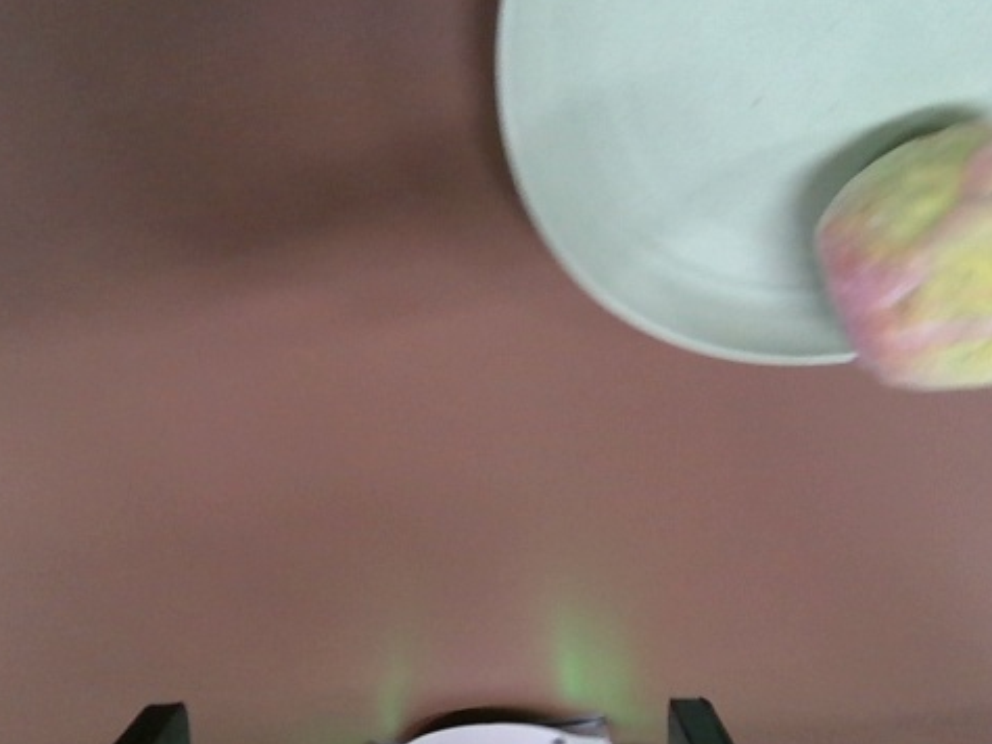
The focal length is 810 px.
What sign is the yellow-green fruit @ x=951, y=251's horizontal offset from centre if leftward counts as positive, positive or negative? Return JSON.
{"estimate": "negative"}
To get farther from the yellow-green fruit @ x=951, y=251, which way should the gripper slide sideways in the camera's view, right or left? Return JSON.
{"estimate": "left"}
